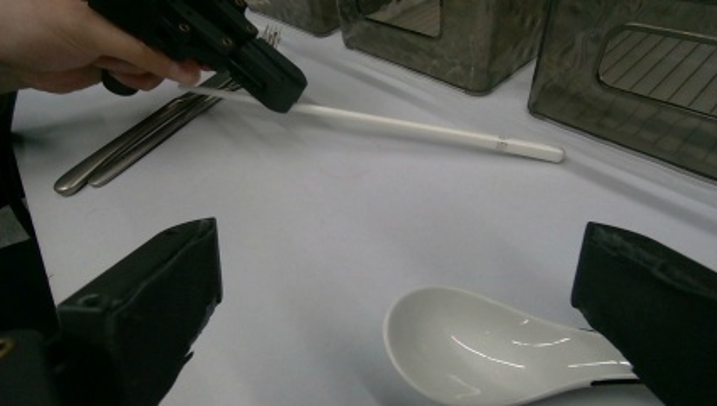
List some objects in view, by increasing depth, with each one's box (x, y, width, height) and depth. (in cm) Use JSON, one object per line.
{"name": "white ceramic spoon", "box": [384, 288, 252, 118], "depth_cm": 13.1}
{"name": "transparent gray plastic container", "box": [338, 0, 208, 95], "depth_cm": 22.6}
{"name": "transparent gray plastic container", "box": [529, 0, 188, 181], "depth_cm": 23.2}
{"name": "silver metal utensil", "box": [54, 73, 178, 123], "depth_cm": 24.1}
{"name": "silver metal utensil", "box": [86, 81, 154, 107], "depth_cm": 24.7}
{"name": "metal fork", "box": [54, 25, 227, 171], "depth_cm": 26.1}

